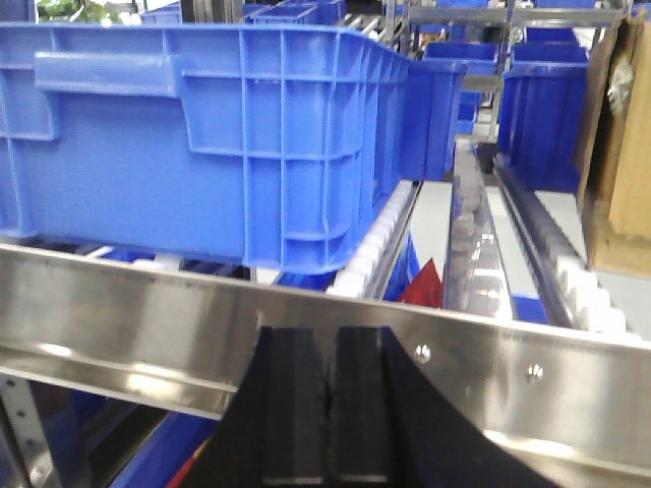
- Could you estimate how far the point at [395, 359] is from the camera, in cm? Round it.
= 10
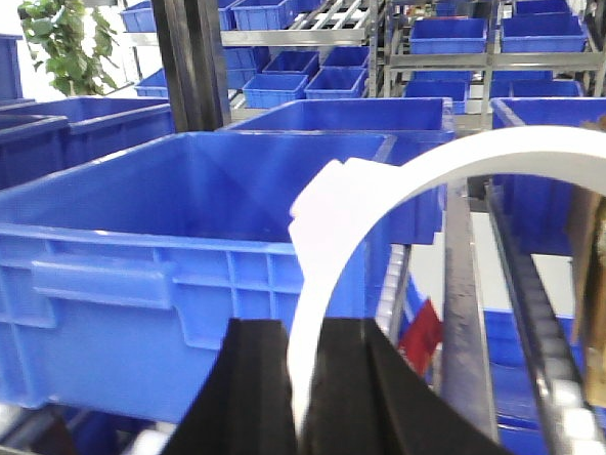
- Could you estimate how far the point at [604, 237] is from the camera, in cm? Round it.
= 38
